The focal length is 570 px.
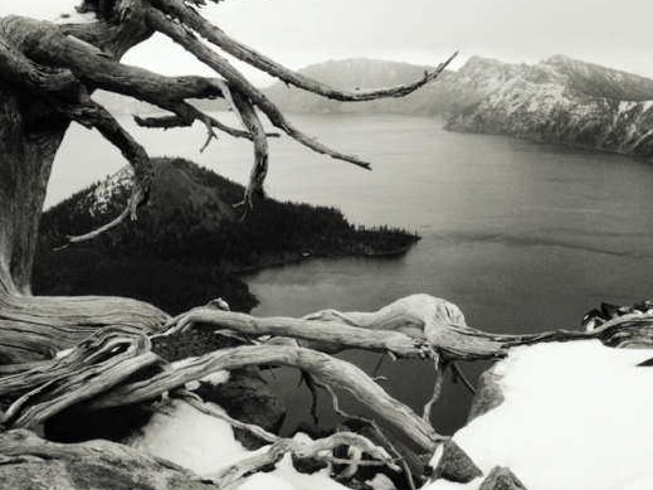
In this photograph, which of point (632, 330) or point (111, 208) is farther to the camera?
point (111, 208)

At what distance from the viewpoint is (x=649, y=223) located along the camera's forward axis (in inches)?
1976

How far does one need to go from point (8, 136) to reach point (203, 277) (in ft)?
112

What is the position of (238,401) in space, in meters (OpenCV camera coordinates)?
(-1.12, 2.00, 7.20)

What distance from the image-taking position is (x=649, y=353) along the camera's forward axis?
4.93 meters

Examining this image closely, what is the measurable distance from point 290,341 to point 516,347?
2683mm

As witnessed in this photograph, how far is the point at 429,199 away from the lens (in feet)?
195

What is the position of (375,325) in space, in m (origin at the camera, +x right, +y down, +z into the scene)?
(0.67, 1.10, 7.62)

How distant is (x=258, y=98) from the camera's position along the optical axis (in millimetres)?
6707

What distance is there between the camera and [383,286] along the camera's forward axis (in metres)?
33.8

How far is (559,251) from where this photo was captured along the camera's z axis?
3929 centimetres

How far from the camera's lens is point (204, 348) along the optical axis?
24.4 ft

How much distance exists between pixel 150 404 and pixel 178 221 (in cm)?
5365

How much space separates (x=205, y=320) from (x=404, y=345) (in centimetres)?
259

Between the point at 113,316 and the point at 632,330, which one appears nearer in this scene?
the point at 632,330

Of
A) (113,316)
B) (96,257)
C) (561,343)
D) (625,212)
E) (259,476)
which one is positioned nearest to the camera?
(259,476)

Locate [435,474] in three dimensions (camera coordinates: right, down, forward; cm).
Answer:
(71, 149, 361)

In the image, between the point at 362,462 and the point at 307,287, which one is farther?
the point at 307,287

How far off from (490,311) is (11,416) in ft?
83.9

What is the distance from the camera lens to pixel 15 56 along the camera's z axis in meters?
5.92

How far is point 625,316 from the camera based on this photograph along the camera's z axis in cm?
579

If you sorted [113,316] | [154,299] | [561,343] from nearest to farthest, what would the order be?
[561,343], [113,316], [154,299]

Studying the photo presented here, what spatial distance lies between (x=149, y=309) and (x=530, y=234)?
4052 cm
